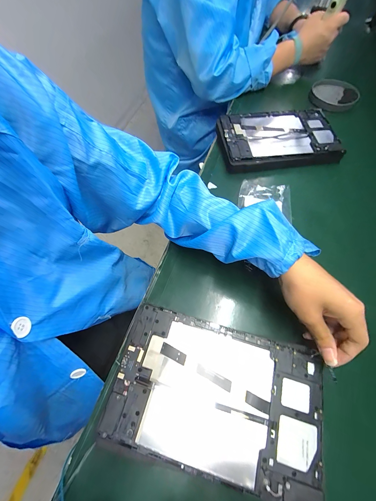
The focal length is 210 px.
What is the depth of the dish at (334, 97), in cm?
55.6
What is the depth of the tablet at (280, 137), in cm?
47.2
